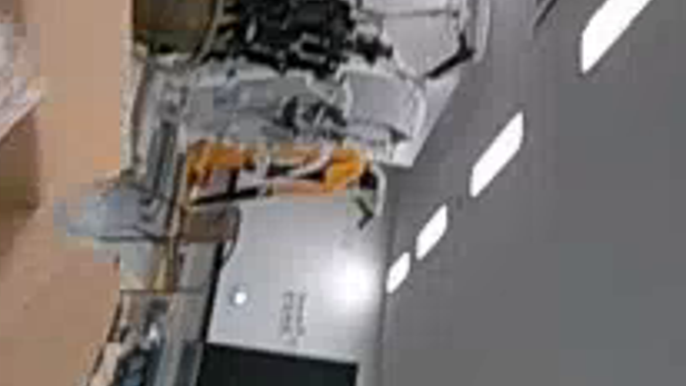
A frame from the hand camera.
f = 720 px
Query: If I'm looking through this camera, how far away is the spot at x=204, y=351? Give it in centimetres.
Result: Roughly 872.4 cm.
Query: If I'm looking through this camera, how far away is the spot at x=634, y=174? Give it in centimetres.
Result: Roughly 365.0 cm.
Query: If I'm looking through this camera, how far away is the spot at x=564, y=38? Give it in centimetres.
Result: Roughly 504.6 cm.
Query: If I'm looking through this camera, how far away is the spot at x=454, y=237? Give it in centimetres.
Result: Roughly 721.6 cm.
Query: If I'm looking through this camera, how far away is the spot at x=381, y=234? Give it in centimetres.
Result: Roughly 907.1 cm.
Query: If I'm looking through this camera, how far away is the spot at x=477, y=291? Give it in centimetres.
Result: Roughly 615.1 cm.
